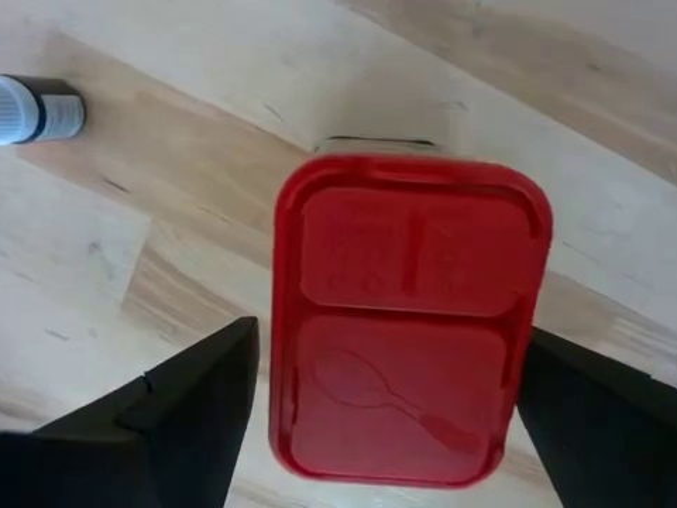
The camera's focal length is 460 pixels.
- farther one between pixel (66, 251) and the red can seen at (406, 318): Pixel (66, 251).
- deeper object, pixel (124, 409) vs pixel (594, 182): Pixel (594, 182).
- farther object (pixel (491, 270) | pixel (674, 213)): Pixel (674, 213).
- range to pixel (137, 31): 14.3 centimeters.
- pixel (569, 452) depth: 8.1 centimeters.
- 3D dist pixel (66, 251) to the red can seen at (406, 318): 13.9 centimeters.
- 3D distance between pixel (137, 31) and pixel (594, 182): 15.7 centimeters.
